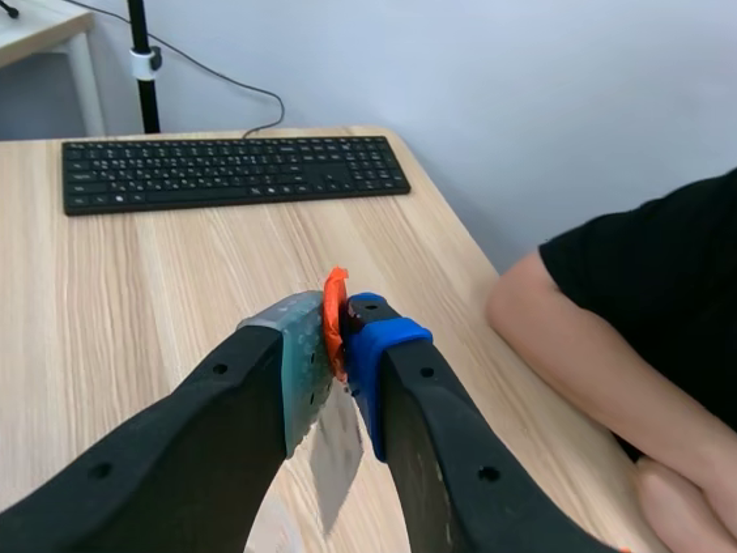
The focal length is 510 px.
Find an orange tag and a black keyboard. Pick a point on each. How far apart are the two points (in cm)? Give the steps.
Orange tag: at (329, 332), depth ~ 12.3 cm
Black keyboard: at (132, 175), depth ~ 58.6 cm
Gap in the image plane ~ 32.0 cm
Depth gap = 58.6 - 12.3 = 46.3 cm
Distance = sqrt(gap in the image plane**2 + depth gap**2) = sqrt(32.0**2 + 46.3**2) = 56.3 cm
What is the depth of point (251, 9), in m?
0.73
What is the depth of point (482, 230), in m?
0.86
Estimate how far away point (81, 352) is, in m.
0.45
